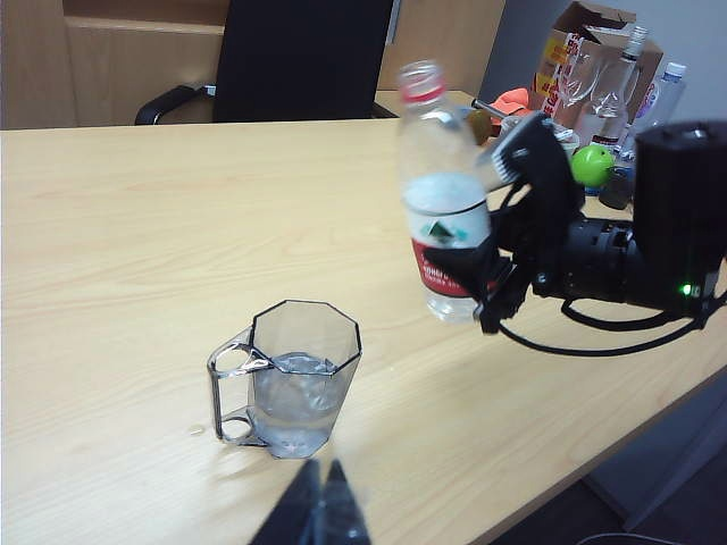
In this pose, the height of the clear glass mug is 10.3 centimeters.
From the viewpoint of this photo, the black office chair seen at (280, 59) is 136.0 centimeters away.
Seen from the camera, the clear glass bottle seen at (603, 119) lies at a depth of 110.7 centimeters.
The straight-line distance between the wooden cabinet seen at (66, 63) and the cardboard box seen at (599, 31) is 122.1 centimeters.
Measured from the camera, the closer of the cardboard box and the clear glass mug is the clear glass mug.
